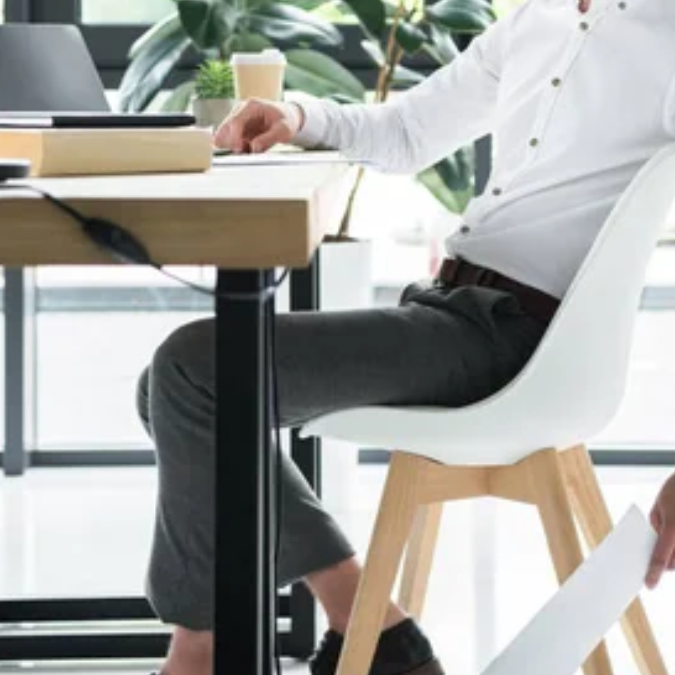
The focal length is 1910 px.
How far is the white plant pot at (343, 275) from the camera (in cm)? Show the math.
Opposite edges: (346, 240), (346, 310)
True size: about 13.5 cm
Size in the image = 310 - 240 = 70 px
Depth = focal length * true size / size in the image = 1910 * 13.5 / 70 = 368.4 cm
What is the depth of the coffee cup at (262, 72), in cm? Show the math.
Opposite edges: (230, 65), (286, 65)
True size: about 8.1 cm
Size in the image = 286 - 230 = 56 px
Depth = focal length * true size / size in the image = 1910 * 8.1 / 56 = 276.3 cm
